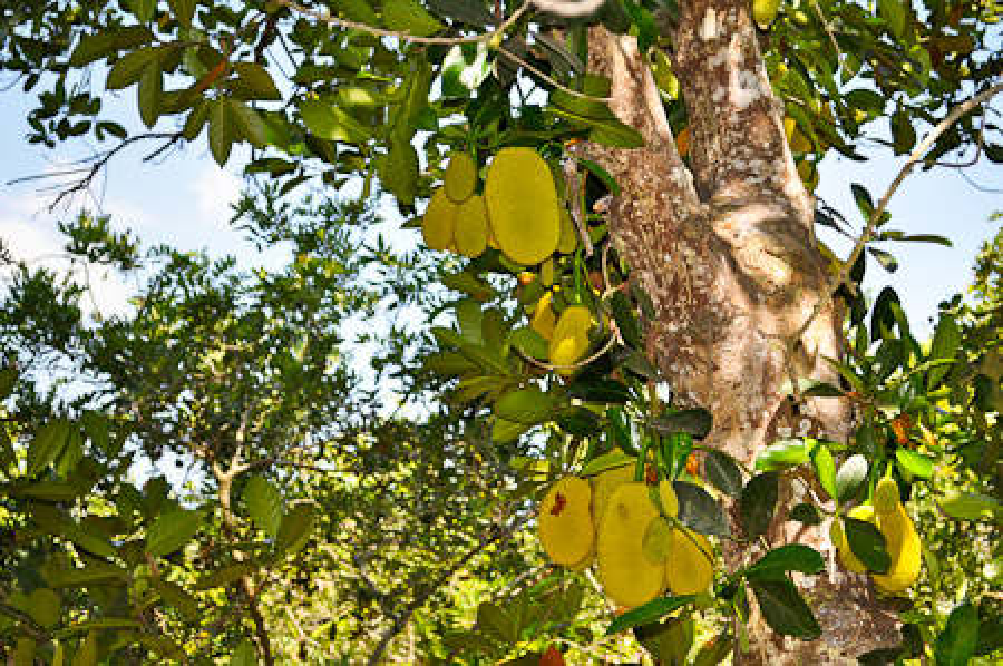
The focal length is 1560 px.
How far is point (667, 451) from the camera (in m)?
4.53
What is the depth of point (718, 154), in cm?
493.3
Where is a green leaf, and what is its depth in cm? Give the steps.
Location: (647, 613)
Edge pixels: (607, 629), (692, 595)
Size in pixels = √((692 - 607)² + (629 - 595)²) = 92 px
True size ≈ 22.9 cm
Depth = focal length × true size / size in pixels = 1560 × 22.9 / 92 = 388.3 cm
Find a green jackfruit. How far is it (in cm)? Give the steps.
Location: (629, 546)
Edge pixels: (625, 484), (631, 606)
Size in pixels = √((631 - 625)² + (606 - 484)²) = 122 px
True size ≈ 33.9 cm
Depth = focal length × true size / size in pixels = 1560 × 33.9 / 122 = 433.5 cm
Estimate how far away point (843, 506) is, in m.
4.43
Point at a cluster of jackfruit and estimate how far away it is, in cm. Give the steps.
Location: (625, 537)
Edge pixels: (544, 497), (712, 580)
Size in pixels = √((712 - 544)² + (580 - 497)²) = 187 px
True size ≈ 51.9 cm
Depth = focal length × true size / size in pixels = 1560 × 51.9 / 187 = 433.0 cm
